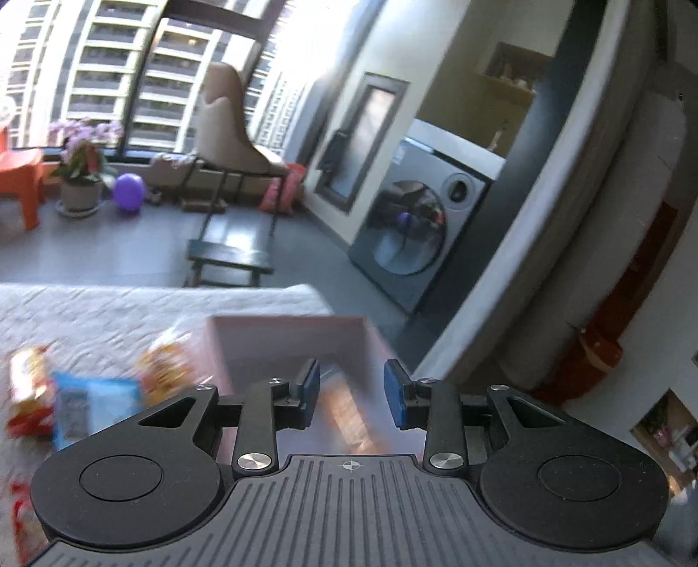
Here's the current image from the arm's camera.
Comparing the spot at pixel <124, 292> with the spot at pixel <530, 51>, the object at greater depth is the spot at pixel <530, 51>.
The real-world distance between the spot at pixel <344, 254> and the spot at pixel <124, 292> is approximately 1.7 m.
The depth gap between the spot at pixel <417, 223> and the farther spot at pixel <344, 254> is 0.4 m.
